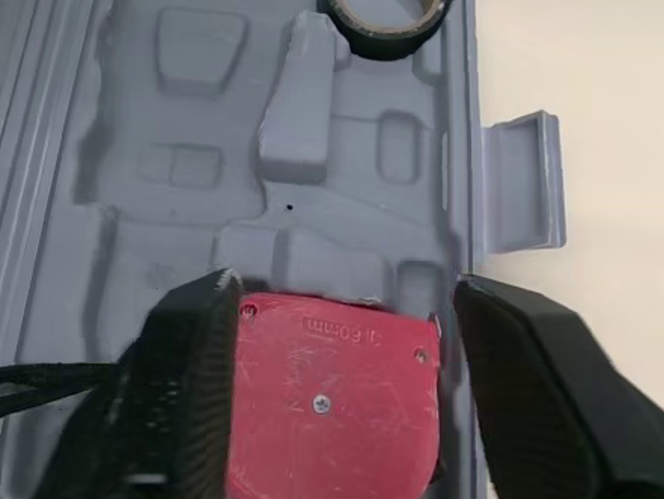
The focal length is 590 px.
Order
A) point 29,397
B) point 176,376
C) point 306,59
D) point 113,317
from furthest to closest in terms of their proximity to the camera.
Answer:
point 306,59 → point 113,317 → point 29,397 → point 176,376

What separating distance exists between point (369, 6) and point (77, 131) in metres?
0.10

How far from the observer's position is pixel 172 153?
174 mm

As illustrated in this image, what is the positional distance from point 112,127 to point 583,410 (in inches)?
5.91

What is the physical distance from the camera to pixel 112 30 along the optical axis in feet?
0.58

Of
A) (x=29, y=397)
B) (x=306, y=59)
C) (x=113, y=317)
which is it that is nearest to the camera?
(x=29, y=397)

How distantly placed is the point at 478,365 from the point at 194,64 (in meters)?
0.13

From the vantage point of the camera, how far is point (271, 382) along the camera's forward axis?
0.463ft

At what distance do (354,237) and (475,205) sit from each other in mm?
34

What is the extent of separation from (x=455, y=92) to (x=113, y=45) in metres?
0.10

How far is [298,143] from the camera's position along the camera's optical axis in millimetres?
167

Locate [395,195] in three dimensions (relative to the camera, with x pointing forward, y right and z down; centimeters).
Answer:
(17.7, 1.9, -1.6)

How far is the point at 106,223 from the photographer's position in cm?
15.3

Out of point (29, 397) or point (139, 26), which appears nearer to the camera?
point (29, 397)

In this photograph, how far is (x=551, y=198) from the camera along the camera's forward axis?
15.4cm

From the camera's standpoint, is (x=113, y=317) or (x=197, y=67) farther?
(x=197, y=67)

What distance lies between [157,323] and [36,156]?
9.8 cm

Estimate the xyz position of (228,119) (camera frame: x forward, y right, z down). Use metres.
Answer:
(0.179, -0.032, -0.040)

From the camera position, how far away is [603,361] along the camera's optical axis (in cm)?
7.1

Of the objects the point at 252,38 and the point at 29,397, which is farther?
the point at 252,38

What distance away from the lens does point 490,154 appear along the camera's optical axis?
168 mm

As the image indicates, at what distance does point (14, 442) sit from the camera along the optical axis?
0.435ft

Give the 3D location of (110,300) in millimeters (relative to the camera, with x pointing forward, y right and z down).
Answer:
(154, -59, 14)
